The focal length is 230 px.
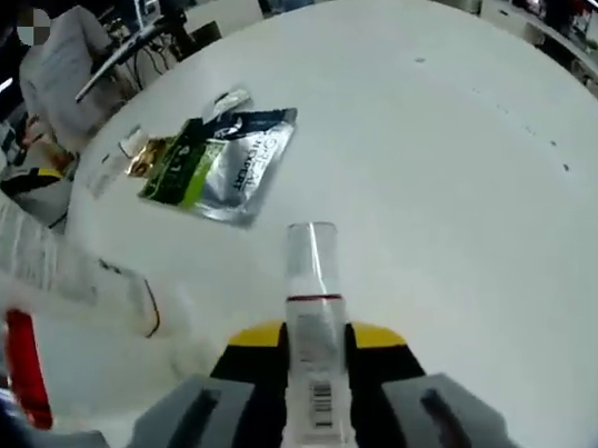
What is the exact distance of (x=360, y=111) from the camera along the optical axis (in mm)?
191

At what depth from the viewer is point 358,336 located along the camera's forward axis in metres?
0.09

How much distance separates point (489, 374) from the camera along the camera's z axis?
0.272ft

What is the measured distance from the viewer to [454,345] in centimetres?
10.0

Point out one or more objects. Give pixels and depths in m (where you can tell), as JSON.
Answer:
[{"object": "clear cap", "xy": [312, 289]}, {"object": "person", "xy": [60, 61]}, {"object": "sachets", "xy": [215, 161], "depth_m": 0.201}]

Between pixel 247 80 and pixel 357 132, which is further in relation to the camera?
pixel 247 80

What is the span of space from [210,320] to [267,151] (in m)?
0.14

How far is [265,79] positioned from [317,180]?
18.6 cm

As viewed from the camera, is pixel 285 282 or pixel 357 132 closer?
pixel 285 282

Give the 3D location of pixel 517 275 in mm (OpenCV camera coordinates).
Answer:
(145, 36, 102)

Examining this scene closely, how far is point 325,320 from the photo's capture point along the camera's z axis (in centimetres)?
10.1

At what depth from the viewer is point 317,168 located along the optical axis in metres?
0.17

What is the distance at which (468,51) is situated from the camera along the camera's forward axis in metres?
0.22

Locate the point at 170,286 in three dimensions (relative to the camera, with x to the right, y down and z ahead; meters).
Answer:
(-0.102, 0.049, 0.160)

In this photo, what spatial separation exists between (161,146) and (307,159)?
0.20 metres

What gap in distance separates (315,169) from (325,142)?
0.03 meters

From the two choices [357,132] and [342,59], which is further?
[342,59]

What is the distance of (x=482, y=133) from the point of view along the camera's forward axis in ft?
0.50
